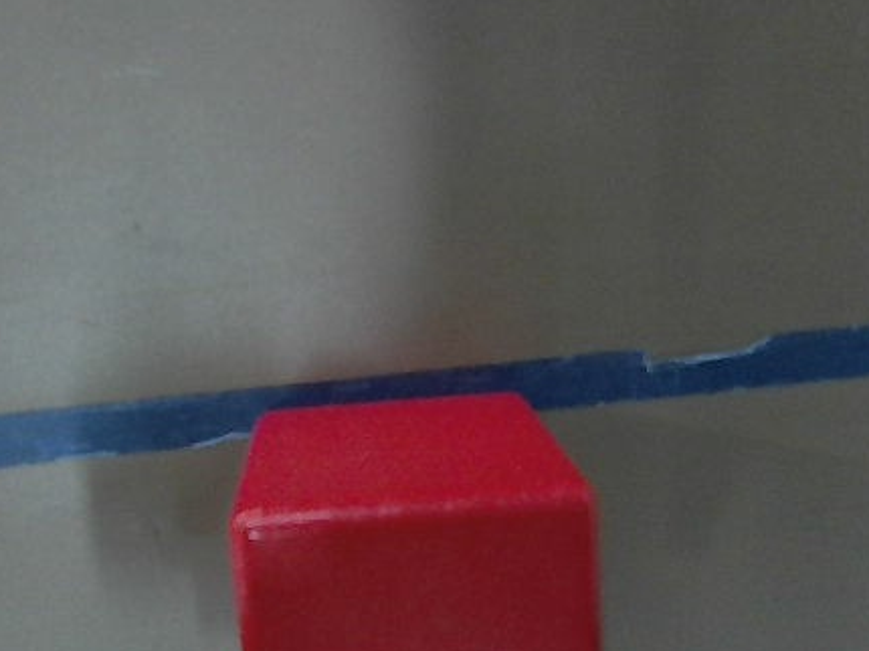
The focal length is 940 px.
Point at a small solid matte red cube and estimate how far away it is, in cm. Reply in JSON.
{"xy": [419, 607], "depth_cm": 12.5}
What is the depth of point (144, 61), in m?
0.157
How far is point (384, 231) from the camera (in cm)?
16.4
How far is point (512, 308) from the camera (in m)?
0.168
